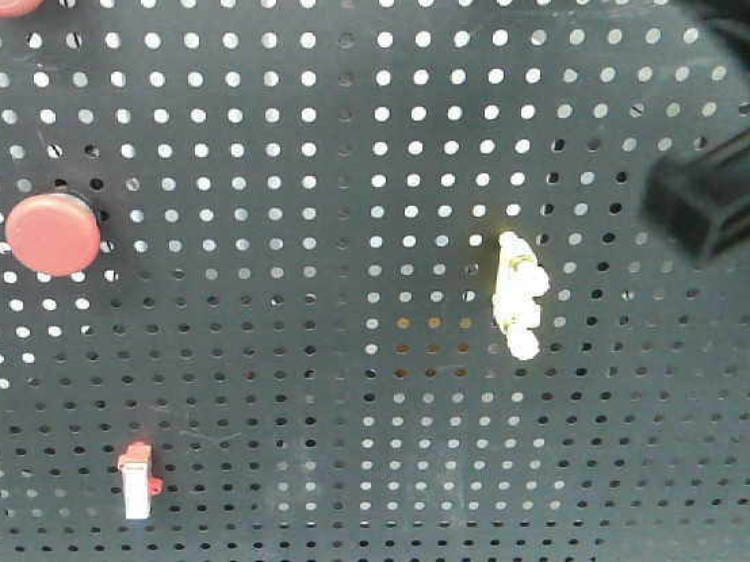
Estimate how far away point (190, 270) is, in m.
0.319
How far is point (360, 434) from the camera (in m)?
0.368
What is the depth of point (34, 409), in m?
0.355
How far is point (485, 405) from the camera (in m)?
0.361
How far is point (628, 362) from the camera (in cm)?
35.2
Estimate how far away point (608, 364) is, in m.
0.352
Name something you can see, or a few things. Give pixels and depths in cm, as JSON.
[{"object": "black perforated pegboard panel", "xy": [188, 252], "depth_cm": 31.5}]
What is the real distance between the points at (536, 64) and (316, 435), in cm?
22.3
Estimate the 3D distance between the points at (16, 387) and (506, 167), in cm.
27.1
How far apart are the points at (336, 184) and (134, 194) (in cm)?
9.1
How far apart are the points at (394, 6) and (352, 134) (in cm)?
5.6
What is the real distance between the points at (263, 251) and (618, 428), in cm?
22.2
